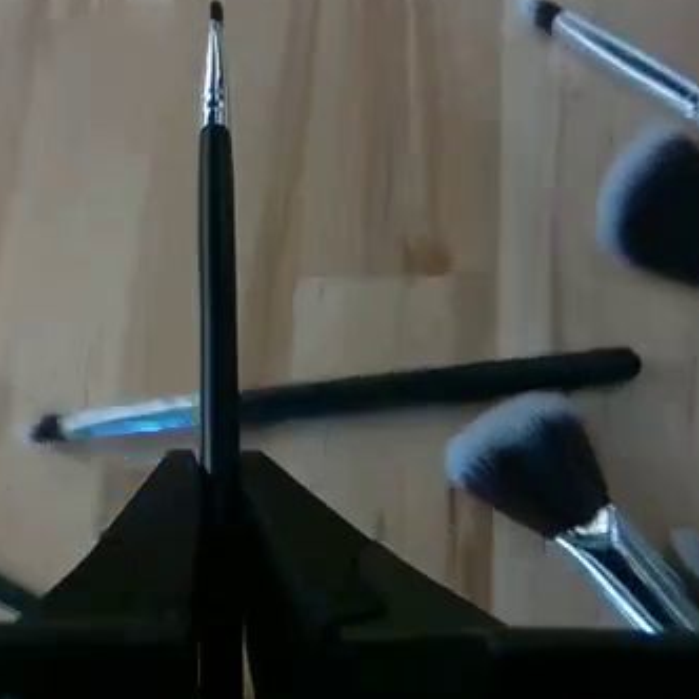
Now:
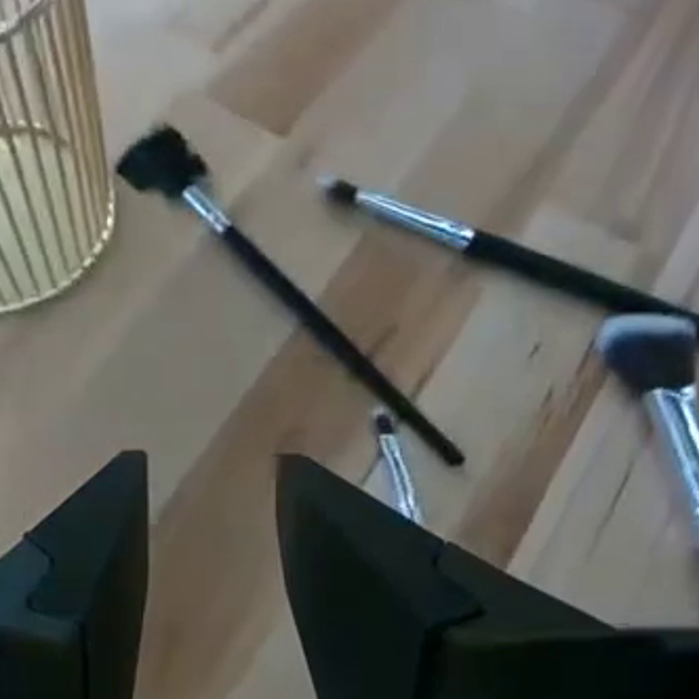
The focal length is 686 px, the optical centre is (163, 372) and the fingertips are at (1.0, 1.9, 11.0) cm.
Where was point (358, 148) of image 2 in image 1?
[53, 350]
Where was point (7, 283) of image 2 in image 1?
out of view
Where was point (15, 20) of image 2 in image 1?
out of view
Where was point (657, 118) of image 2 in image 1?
[393, 53]
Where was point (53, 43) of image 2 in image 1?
out of view
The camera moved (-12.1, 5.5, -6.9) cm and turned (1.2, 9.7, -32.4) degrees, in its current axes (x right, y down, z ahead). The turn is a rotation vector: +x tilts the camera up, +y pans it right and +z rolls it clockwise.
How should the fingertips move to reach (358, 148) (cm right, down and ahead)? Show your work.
In image 1: (53, 350)
Lens distortion: small
With the camera's turn undone = (53, 350) rotated by (-1.2, -9.7, 32.4) degrees = (-37, 273)
Parallax in x = -37 − 358 = -395 px
Pixels from centre = -37 − 163 = -200 px
Depth = (focal length × move right − pixels from centre × move ahead) ÷ parallax = (686 × (-12.1) − (-200) × (-6.9)) ÷ (-395) = (-8300.6 − 1380) ÷ (-395) = -9680.6 ÷ (-395) = 24.5 cm
Right of the camera = (x − centre x) × depth ÷ focal length = (358 − 163) × 24.5 ÷ 686 = 7.0 cm
Down from the camera = (y − centre y) × depth ÷ focal length = (148 − 372) × 24.5 ÷ 686 = -8.0 cm
From the fingertips = (right, down, depth) − fingertips = (7.0, -8.0, 24.5) − (1.0, 1.9, 11.0) = (6.0, -9.9, 13.5) cm
Between the fingers? no
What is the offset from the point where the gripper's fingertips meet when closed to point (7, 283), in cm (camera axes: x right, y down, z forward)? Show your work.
In image 1: out of view, so can't triangulate
Estimated depth ≈ 21.6 cm
Right of the camera = (x − centre x) × depth ÷ focal length = (7 − 163) × 21.6 ÷ 686 = -4.9 cm
Down from the camera = (y − centre y) × depth ÷ focal length = (283 − 372) × 21.6 ÷ 686 = -2.8 cm
From the fingertips = (right, down, depth) − fingertips = (-4.9, -2.8, 21.6) − (1.0, 1.9, 11.0) = (-5.9, -4.7, 10.6) cm
Between the fingers? no
